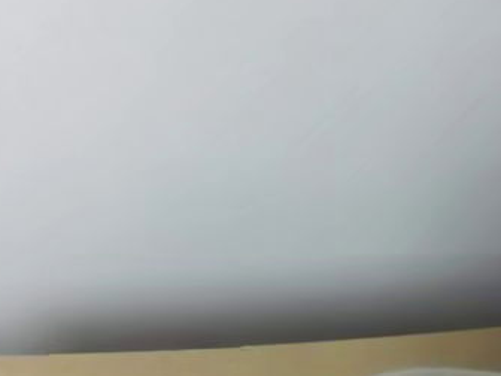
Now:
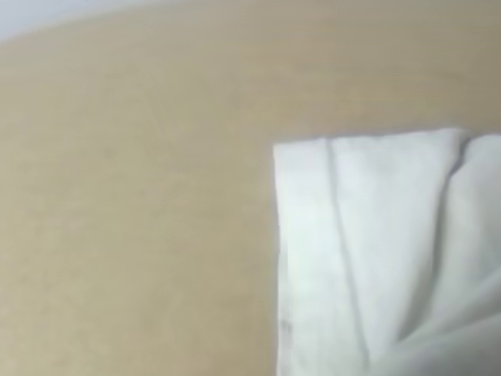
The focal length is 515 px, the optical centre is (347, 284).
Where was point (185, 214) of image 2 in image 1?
out of view
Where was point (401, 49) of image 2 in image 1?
out of view
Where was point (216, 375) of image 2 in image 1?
out of view
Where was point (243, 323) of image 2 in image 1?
out of view
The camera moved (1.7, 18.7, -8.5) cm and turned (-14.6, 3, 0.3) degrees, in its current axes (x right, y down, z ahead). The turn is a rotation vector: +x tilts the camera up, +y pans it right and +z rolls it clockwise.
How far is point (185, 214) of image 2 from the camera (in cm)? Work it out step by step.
Same point in image 1: out of view, so can't triangulate
Depth by eye ≈ 19.5 cm
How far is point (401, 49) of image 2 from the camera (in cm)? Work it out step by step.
Same point in image 1: out of view, so can't triangulate
Depth by eye ≈ 27.4 cm
